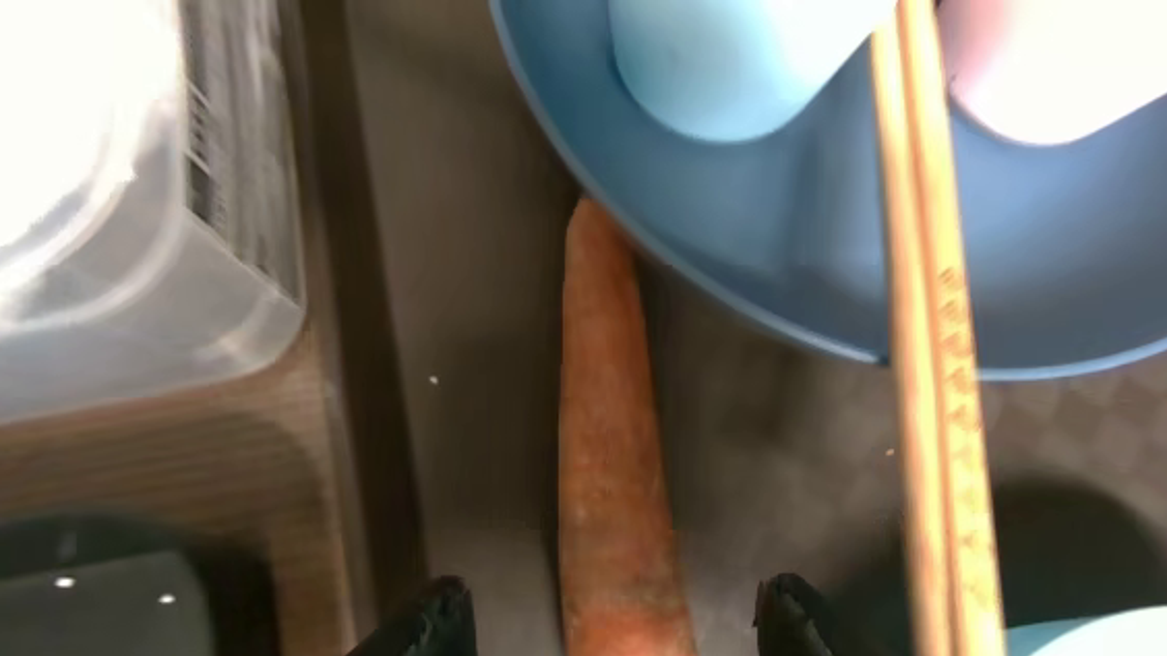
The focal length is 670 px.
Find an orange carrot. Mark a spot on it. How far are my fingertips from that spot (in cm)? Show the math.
Where the fingertips would meet: pixel (604, 611), depth ≈ 9.5 cm
Orange carrot: pixel (632, 654), depth ≈ 13.5 cm
Ahead = object depth − fingertip depth = 13.5 − 9.5 = 4.0 cm
Right of the fingertips ≈ 0.5 cm
Down from the fingertips ≈ 2.3 cm
Straight-line distance = √(ahead² + right² + down²) = √(4.0² + 0.5² + 2.3²) = 4.6 cm
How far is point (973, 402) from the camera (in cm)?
11.7
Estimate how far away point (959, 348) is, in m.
0.121
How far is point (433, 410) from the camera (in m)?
0.168
